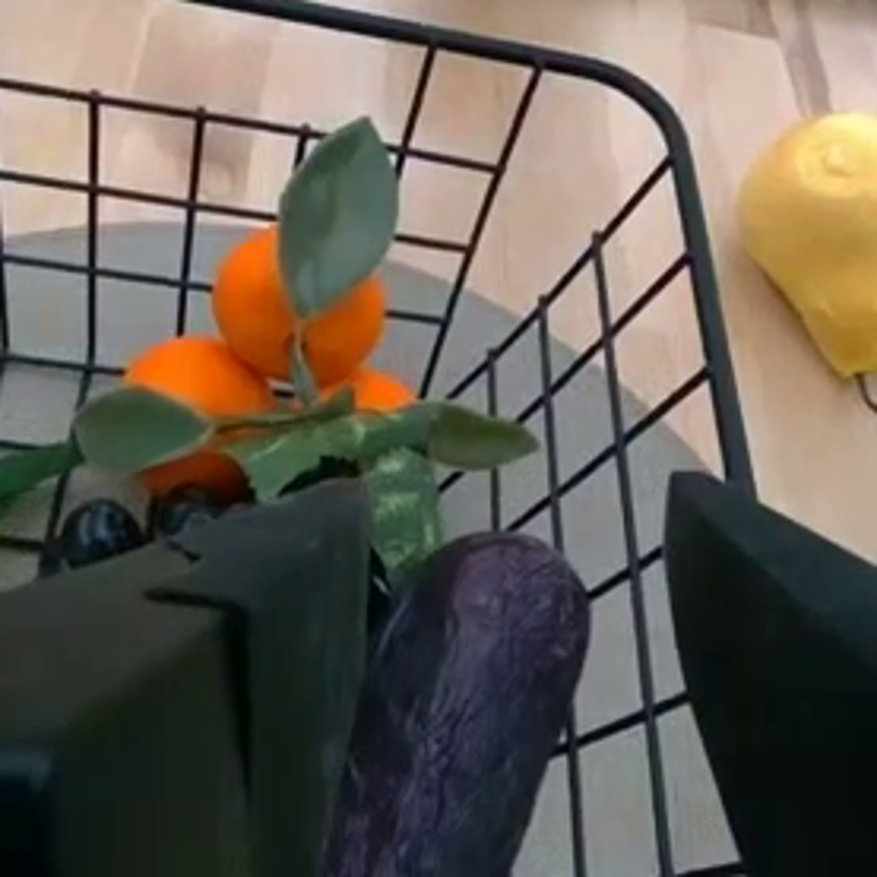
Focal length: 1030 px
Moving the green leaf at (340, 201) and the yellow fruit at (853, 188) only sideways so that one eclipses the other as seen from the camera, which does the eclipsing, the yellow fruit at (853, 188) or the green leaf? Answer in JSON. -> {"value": "the green leaf"}
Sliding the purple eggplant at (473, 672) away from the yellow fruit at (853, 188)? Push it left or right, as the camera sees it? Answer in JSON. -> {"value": "left"}
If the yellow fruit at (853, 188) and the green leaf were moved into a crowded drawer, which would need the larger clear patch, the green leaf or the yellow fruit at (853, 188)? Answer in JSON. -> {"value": "the yellow fruit"}
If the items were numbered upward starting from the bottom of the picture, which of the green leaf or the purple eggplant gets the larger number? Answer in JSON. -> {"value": "the green leaf"}
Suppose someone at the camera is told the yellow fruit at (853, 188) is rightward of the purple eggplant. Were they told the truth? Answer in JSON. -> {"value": "yes"}
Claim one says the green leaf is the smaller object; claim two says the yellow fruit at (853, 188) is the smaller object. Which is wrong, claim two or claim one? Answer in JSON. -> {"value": "claim two"}
